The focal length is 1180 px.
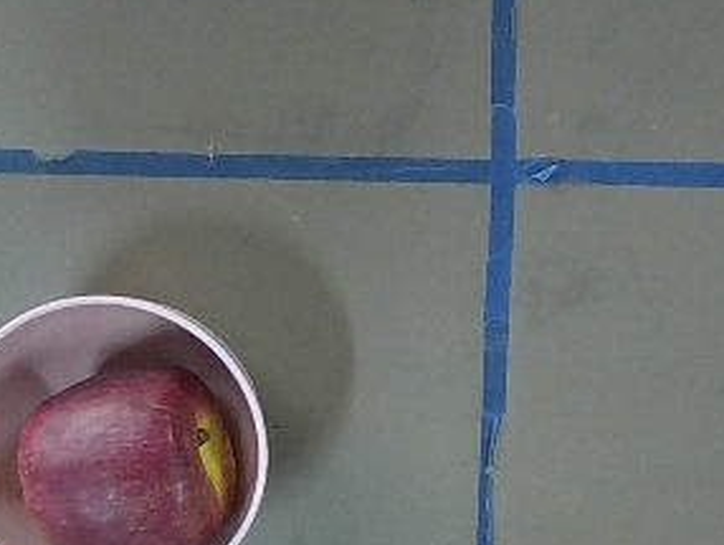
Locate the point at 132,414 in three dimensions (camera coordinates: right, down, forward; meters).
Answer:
(-0.084, 0.052, 0.441)

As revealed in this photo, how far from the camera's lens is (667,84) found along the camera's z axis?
463 mm

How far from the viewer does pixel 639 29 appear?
0.461m

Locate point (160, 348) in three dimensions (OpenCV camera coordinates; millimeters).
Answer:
(-81, 31, 487)

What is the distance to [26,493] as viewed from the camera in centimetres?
44.5

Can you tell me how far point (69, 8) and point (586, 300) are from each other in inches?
9.30

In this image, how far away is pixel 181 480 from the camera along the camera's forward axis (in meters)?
0.440

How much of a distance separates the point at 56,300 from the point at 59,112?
77mm

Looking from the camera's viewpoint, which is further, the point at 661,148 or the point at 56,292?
the point at 56,292

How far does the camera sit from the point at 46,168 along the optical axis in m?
0.489

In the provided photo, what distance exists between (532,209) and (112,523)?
7.95 inches

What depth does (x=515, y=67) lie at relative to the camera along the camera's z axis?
18.38 inches

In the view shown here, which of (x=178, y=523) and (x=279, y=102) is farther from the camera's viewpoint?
(x=279, y=102)

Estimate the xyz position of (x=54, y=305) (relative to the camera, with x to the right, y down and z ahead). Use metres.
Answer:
(-0.116, 0.013, 0.459)

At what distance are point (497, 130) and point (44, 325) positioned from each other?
19.6 centimetres

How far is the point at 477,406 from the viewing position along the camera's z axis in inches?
19.24

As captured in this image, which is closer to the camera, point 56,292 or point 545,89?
point 545,89

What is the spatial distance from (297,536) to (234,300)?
4.13 inches

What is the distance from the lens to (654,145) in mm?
466

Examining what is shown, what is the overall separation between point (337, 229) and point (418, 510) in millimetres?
124

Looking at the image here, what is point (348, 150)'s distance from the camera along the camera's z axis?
0.477 metres
